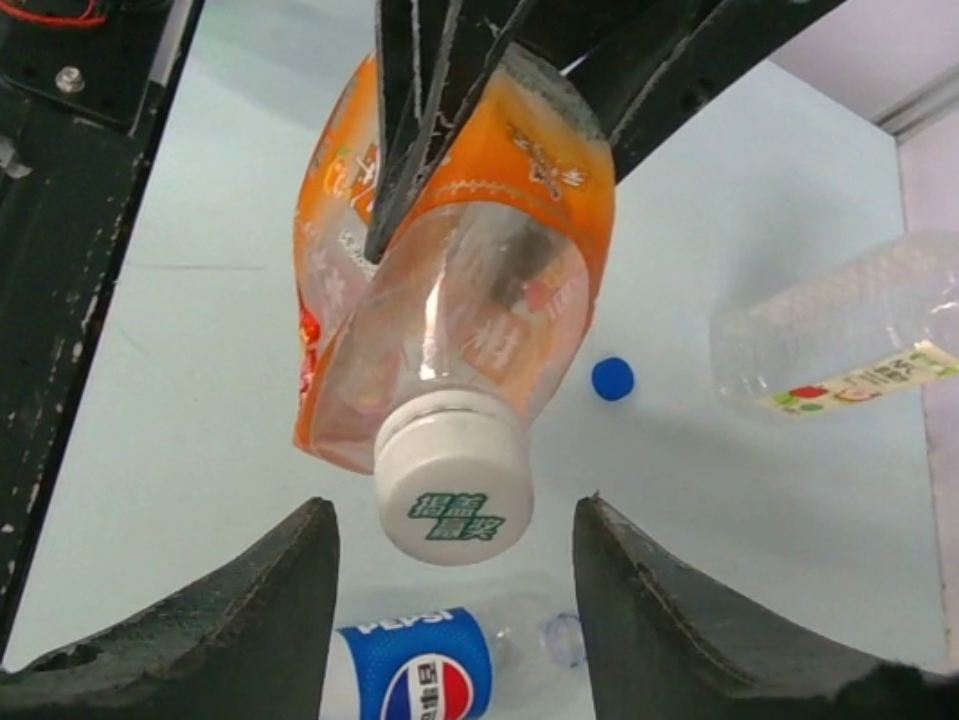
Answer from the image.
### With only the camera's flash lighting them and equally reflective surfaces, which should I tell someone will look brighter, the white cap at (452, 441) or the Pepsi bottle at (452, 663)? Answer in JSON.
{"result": "the white cap"}

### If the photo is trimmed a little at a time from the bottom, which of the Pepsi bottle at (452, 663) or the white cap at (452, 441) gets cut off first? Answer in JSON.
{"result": "the Pepsi bottle"}

